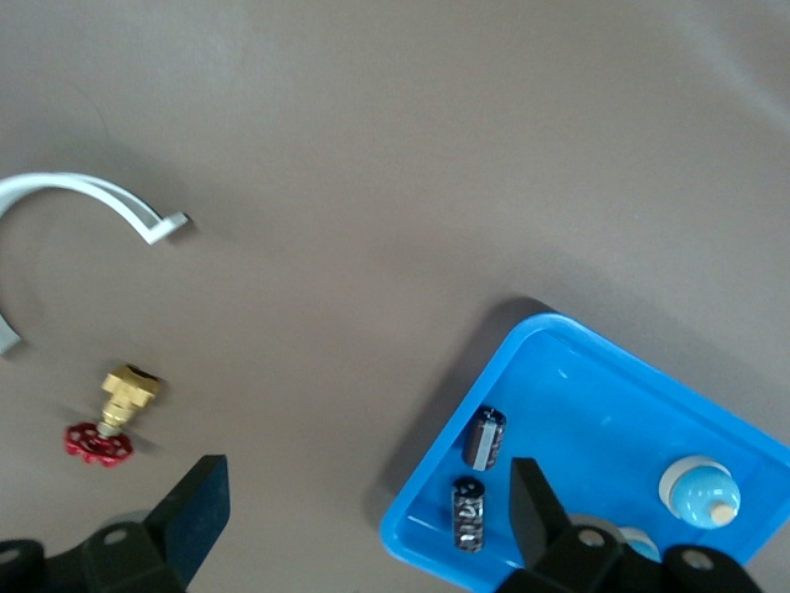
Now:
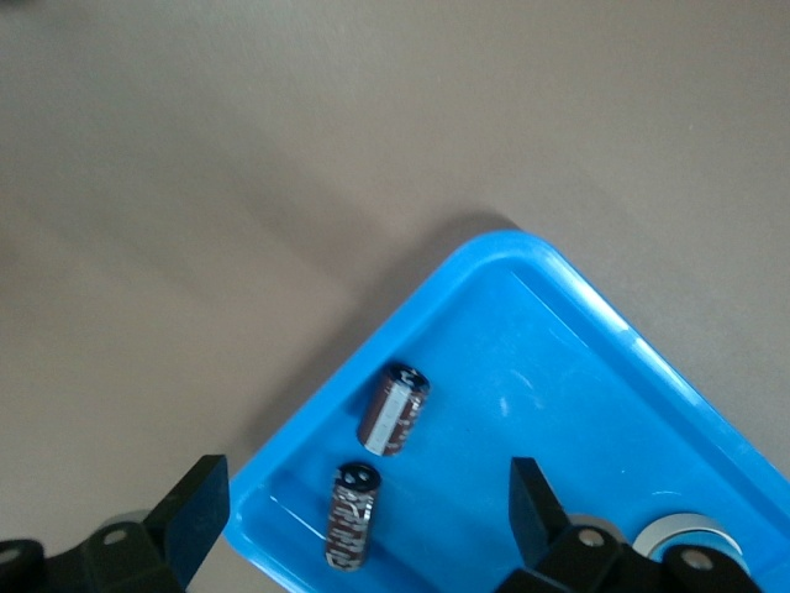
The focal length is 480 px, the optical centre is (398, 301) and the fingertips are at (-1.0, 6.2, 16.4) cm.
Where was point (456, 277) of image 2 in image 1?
[513, 347]
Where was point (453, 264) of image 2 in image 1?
[510, 340]
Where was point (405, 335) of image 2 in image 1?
[488, 390]
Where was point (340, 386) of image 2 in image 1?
[450, 432]
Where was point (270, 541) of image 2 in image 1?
[419, 547]
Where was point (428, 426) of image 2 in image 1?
[508, 444]
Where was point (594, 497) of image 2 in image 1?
[628, 459]
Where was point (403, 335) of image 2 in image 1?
[486, 390]
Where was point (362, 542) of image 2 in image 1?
[481, 530]
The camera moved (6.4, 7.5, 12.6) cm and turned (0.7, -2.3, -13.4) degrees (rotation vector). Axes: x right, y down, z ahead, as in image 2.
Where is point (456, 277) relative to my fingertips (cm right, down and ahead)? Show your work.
Match in image 1: (513, 347)
Lens distortion: small
Corrected for the turn = (513, 347) rotated by (-0.7, 2.3, 13.4) degrees = (519, 381)
Parallax in y = 381 - 277 = 104 px
Pixels from centre = 381 - 301 = 80 px
Depth = (focal length · move down - pixels from centre · move ahead) / parallax = (480 · 7.5 - 80 · 12.6) / 104 = (3600 - 1008) / 104 = 2592 / 104 = 24.9 cm
Right of the camera = (x - centre x) · depth / focal length = (456 - 398) · 24.9 / 480 = 3.0 cm
Down from the camera = (y - centre y) · depth / focal length = (277 - 301) · 24.9 / 480 = -1.2 cm
Offset = (right, down, depth) - fingertips = (3.0, -1.2, 24.9) - (-1.0, 6.2, 16.4) = (4.0, -7.4, 8.5) cm
Between the fingers? no
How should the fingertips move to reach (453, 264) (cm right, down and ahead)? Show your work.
Match in image 1: (510, 340)
Lens distortion: small
Corrected for the turn = (510, 340) rotated by (-0.7, 2.3, 13.4) degrees = (518, 374)
Parallax in y = 374 - 264 = 110 px
Pixels from centre = 374 - 301 = 73 px
Depth = (focal length · move down - pixels from centre · move ahead) / parallax = (480 · 7.5 - 73 · 12.6) / 110 = (3600 - 919.8) / 110 = 2680.2 / 110 = 24.4 cm
Right of the camera = (x - centre x) · depth / focal length = (453 - 398) · 24.4 / 480 = 2.8 cm
Down from the camera = (y - centre y) · depth / focal length = (264 - 301) · 24.4 / 480 = -1.9 cm
Offset = (right, down, depth) - fingertips = (2.8, -1.9, 24.4) - (-1.0, 6.2, 16.4) = (3.8, -8.1, 8.0) cm
Between the fingers? no
